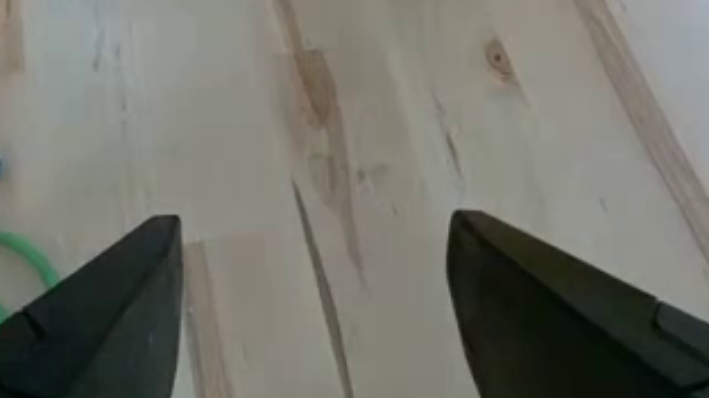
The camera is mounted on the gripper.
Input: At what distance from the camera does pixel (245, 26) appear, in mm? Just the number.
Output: 275
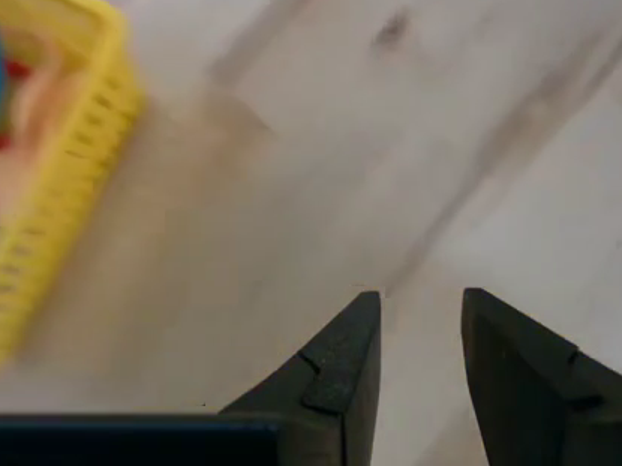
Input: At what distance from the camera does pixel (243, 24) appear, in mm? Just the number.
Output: 214
